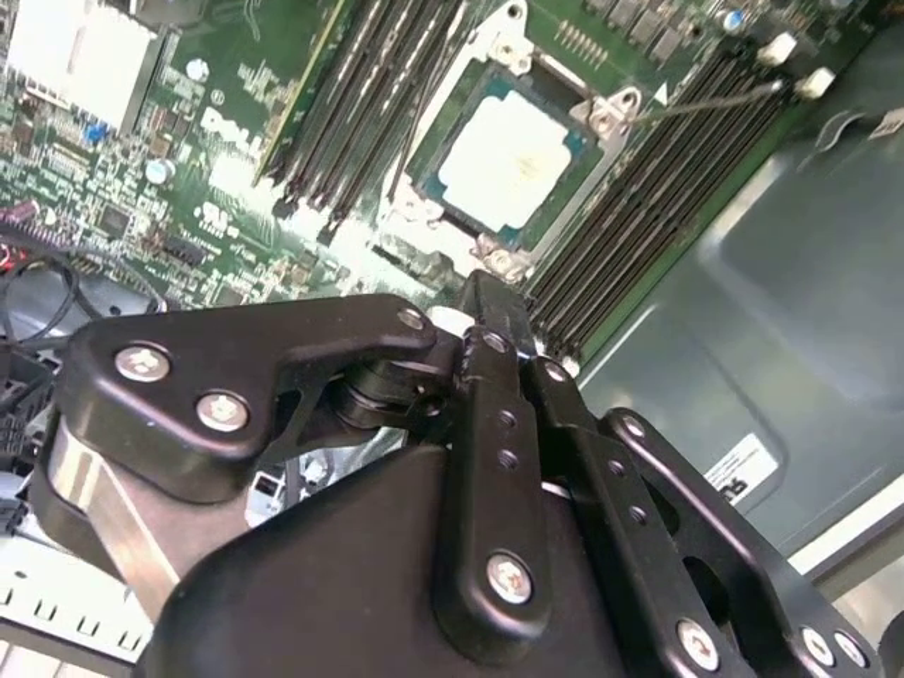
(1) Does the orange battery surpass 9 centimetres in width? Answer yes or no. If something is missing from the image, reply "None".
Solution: None
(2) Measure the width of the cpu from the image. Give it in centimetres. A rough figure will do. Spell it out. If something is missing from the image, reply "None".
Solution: four centimetres
